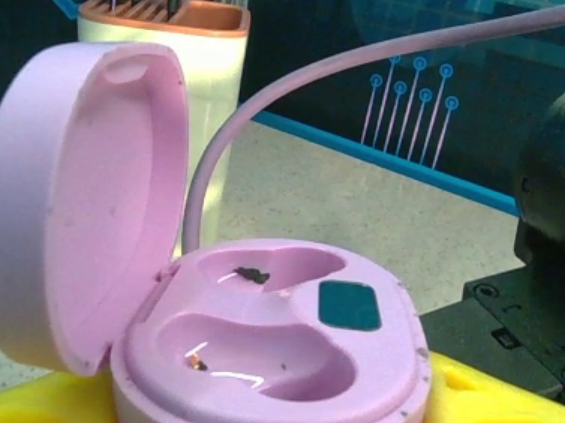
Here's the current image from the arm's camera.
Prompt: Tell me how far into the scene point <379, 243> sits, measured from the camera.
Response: 23.4 inches

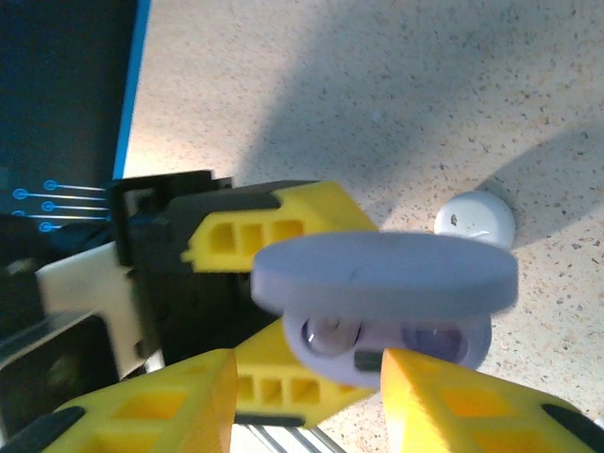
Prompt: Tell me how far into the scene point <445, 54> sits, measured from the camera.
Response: 10.5 inches

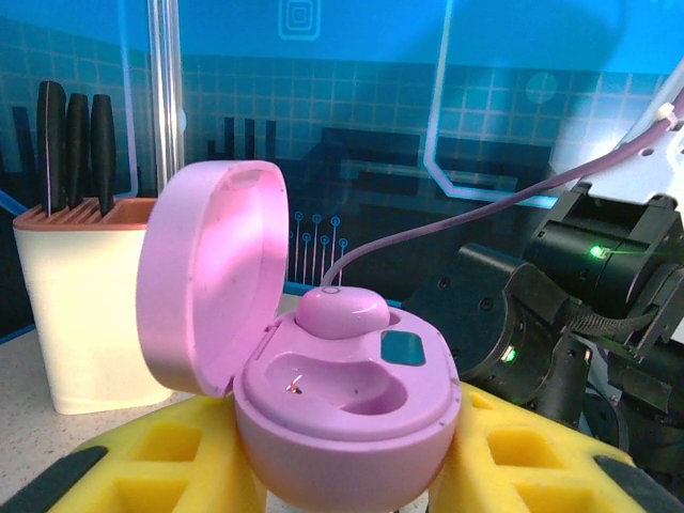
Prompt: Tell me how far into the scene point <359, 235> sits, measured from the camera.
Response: 30.4 inches

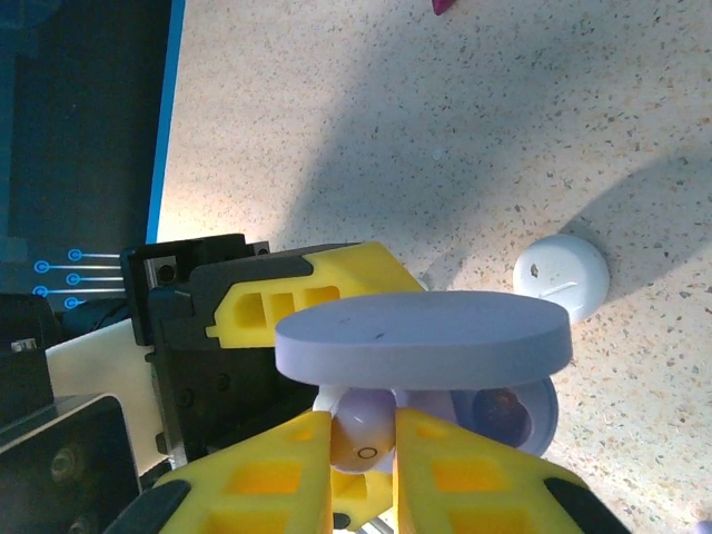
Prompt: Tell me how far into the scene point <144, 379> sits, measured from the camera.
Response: 5.9 inches

